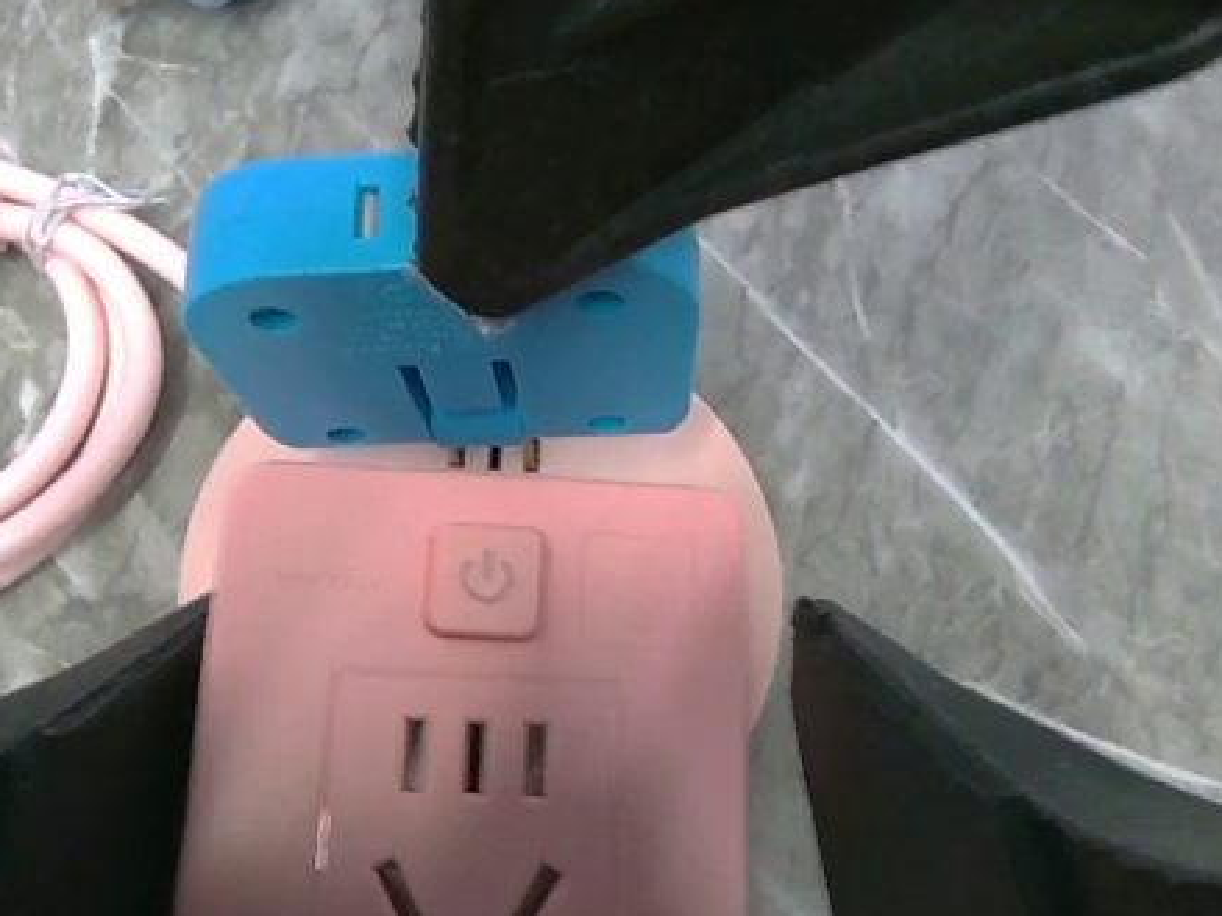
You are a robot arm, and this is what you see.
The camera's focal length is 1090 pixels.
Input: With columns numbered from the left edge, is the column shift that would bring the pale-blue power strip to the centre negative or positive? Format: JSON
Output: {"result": "positive"}
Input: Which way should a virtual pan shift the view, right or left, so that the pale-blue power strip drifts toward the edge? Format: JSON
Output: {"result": "right"}
